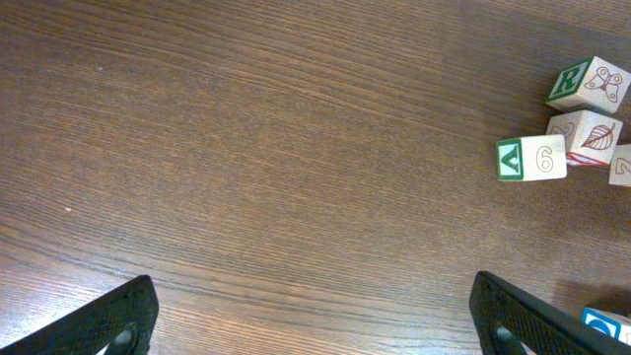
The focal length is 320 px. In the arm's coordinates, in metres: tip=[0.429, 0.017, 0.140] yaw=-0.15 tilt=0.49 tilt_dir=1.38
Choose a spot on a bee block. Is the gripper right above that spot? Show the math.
Bee block: pixel (590, 131)
Going straight down, the gripper lands at: (311, 229)
Offset right in the image ≈ 0.191 m
Offset up in the image ≈ 0.071 m
Image right, in the arm's axes = (cos(yaw), sin(yaw)) = (cos(-0.15), sin(-0.15)) = (0.989, -0.149)
Image up, in the arm's axes = (-sin(yaw), cos(yaw)) = (0.149, 0.989)
Move = offset right × image right + offset up × image up = 0.191 × (0.989, -0.149) + 0.071 × (0.149, 0.989) = (0.199, 0.042) m
Target = tip + move = (0.429, 0.017) + (0.199, 0.042) = (0.628, 0.059) m
Length of the move = √(0.199² + 0.042²) = 0.203 m
Lined up (within 0.02 m)? 0.203 ≥ 0.02, so no
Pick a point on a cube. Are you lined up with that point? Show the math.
Cube: pixel (590, 87)
Going straight down, the gripper lands at: (311, 229)
Offset right in the image ≈ 0.192 m
Offset up in the image ≈ 0.102 m
Image right, in the arm's axes = (cos(yaw), sin(yaw)) = (cos(-0.15), sin(-0.15)) = (0.989, -0.149)
Image up, in the arm's axes = (-sin(yaw), cos(yaw)) = (0.149, 0.989)
Move = offset right × image right + offset up × image up = 0.192 × (0.989, -0.149) + 0.102 × (0.149, 0.989) = (0.205, 0.072) m
Target = tip + move = (0.429, 0.017) + (0.205, 0.072) = (0.634, 0.089) m
Length of the move = √(0.205² + 0.072²) = 0.217 m
Lined up (within 0.02 m)? 0.217 ≥ 0.02, so no
